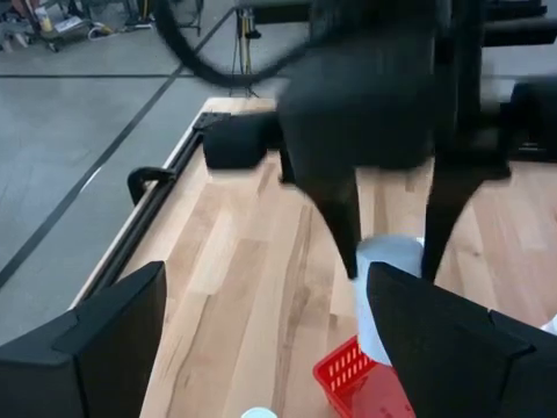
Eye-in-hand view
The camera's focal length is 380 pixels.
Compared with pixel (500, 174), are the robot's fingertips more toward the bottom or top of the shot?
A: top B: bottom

B

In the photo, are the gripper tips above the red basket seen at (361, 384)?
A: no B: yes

B

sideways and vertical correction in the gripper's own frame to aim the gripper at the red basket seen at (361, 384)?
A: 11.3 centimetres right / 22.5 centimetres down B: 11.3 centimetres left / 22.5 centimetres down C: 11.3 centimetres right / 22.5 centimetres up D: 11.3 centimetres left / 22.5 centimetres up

A

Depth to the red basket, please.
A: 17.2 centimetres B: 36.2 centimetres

B

